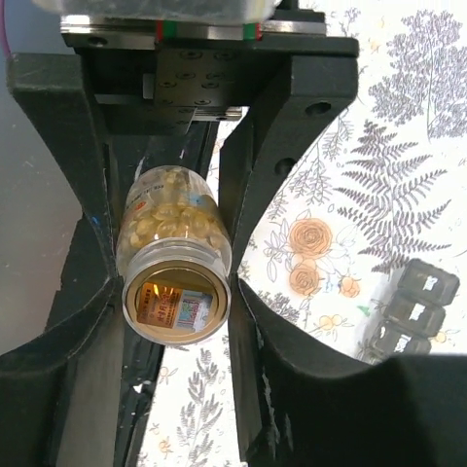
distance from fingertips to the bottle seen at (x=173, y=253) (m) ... 0.019
